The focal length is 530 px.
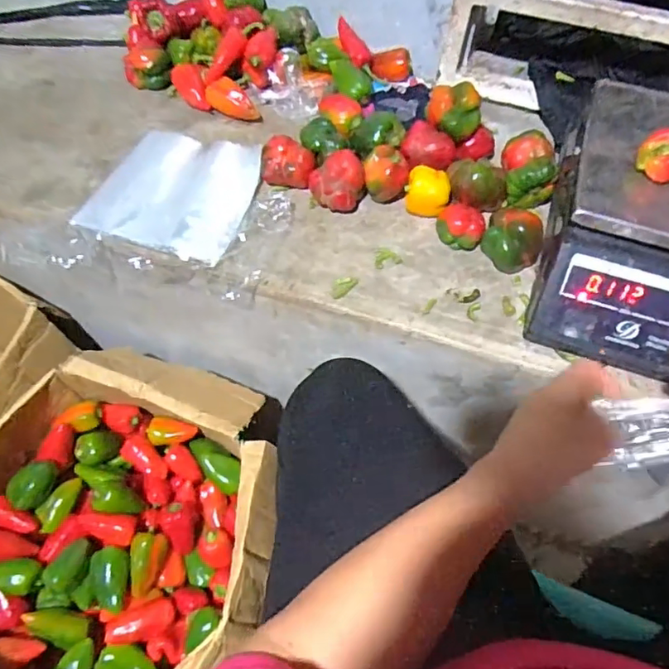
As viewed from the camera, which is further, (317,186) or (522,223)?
(317,186)

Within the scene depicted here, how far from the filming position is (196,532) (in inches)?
27.61

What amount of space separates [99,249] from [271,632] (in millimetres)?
472

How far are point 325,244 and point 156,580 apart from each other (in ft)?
1.513

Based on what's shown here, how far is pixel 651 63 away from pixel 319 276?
519 millimetres

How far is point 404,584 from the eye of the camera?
0.320 m

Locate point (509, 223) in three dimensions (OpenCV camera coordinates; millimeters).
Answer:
(186, -117, 557)

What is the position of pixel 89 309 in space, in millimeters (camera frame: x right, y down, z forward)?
(-349, -36, 750)

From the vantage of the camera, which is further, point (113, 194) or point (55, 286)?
point (55, 286)

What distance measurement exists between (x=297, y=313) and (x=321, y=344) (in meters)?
0.052

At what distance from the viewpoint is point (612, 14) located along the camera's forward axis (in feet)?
2.008

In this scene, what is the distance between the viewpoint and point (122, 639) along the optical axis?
604 mm

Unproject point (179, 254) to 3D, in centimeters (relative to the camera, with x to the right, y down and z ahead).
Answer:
(-17.1, -8.8, 57.9)

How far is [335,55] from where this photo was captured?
0.710 meters

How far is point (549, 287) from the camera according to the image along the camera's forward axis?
1.674ft

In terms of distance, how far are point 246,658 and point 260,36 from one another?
683 millimetres

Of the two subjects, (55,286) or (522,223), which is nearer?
(522,223)

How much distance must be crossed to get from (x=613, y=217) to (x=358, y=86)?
14.98 inches

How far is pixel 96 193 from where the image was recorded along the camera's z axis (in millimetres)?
622

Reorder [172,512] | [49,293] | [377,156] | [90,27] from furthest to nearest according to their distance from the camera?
[90,27] → [49,293] → [172,512] → [377,156]

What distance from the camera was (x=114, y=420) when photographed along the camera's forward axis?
2.343ft

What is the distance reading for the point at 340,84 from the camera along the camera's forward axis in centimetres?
70.5

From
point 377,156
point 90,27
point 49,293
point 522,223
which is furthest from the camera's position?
point 90,27
